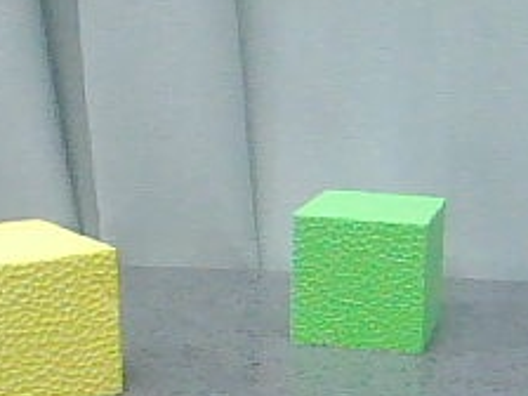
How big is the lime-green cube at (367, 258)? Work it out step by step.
Actual size ≈ 7.2 cm
Endpoints: (363, 347), (371, 194)
Size in pixels = √((371 - 363)² + (347 - 194)²) = 153 px
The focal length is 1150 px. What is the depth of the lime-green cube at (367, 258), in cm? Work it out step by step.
Distance from the camera = focal length × actual size / size in pixels = 1150 × 7.2 / 153 = 54.1 cm
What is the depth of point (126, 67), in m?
0.613
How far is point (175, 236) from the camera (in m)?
0.645
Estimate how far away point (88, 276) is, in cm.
43.5
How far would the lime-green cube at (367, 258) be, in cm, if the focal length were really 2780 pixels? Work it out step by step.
Distance from the camera = focal length × actual size / size in pixels = 2780 × 7.2 / 153 = 130.8 cm
